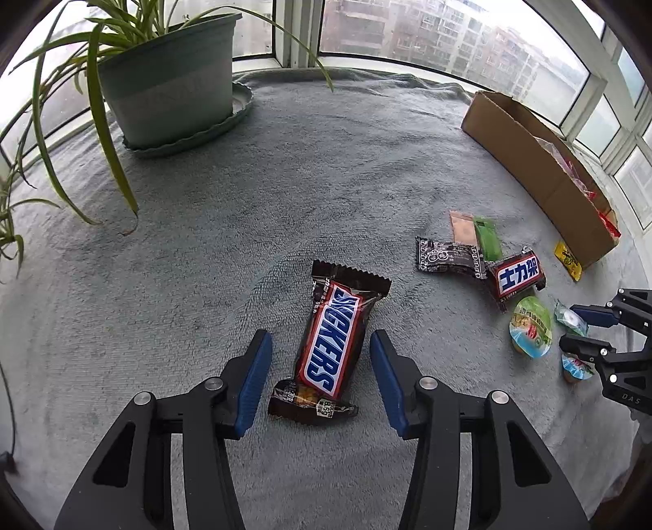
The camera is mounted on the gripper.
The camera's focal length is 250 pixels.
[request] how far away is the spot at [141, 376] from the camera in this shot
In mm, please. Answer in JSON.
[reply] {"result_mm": 105}
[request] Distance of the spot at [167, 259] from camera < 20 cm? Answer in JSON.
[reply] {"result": true}
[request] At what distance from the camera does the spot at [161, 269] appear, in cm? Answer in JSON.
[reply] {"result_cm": 13.6}
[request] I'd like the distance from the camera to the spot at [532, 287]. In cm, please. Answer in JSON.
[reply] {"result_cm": 15.6}
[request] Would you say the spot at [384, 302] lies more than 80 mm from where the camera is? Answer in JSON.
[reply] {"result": true}
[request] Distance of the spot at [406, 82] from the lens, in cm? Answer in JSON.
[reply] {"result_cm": 30.3}
